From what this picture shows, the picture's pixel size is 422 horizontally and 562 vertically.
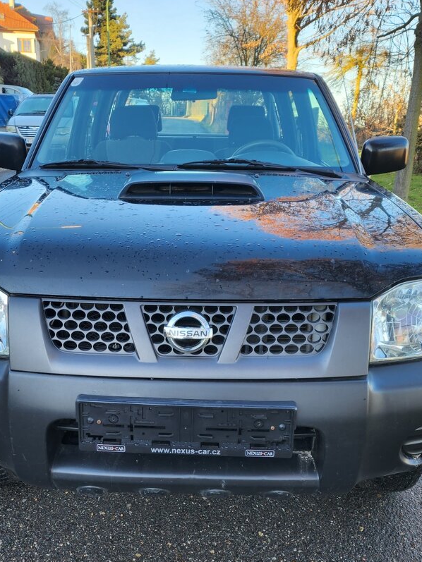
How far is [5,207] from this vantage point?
211 cm

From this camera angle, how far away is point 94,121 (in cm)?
302

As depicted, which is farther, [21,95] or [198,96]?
[21,95]

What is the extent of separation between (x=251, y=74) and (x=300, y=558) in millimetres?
2439

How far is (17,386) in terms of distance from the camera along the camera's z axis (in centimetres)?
164

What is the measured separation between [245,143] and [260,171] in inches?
14.4

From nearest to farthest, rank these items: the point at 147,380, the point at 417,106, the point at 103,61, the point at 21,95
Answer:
the point at 147,380
the point at 417,106
the point at 21,95
the point at 103,61

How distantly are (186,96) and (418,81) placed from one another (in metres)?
5.54

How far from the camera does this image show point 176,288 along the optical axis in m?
1.63

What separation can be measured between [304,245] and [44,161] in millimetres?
1592

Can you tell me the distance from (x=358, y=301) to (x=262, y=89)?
1764 millimetres

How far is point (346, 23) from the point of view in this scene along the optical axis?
7.64m

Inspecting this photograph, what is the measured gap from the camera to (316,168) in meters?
2.73

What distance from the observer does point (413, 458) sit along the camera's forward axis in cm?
183

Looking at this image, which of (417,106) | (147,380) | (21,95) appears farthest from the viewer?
(21,95)

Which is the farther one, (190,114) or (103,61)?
(103,61)

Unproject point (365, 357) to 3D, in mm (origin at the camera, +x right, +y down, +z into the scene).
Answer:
(461, 229, 1693)

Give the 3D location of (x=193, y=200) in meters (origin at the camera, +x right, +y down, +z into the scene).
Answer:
(-0.07, -0.30, 2.13)

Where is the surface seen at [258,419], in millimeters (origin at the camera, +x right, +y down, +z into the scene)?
(139, 409, 1636)

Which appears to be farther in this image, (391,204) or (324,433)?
(391,204)

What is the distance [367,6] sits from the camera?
7.34 m

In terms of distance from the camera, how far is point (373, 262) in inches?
69.3

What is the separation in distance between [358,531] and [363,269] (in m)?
1.15
